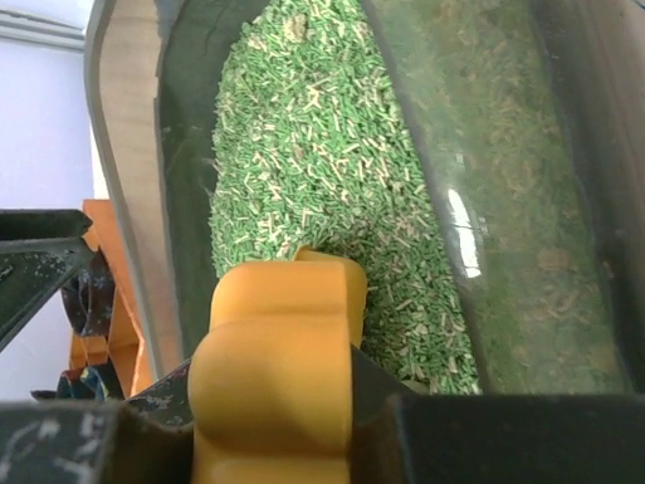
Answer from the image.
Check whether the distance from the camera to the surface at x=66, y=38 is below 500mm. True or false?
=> false
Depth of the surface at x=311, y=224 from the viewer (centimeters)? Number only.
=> 25.4
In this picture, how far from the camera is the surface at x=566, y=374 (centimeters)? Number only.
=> 10.4
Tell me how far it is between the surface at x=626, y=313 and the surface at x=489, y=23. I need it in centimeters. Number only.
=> 6.9
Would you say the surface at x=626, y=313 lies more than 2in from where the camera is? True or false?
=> true
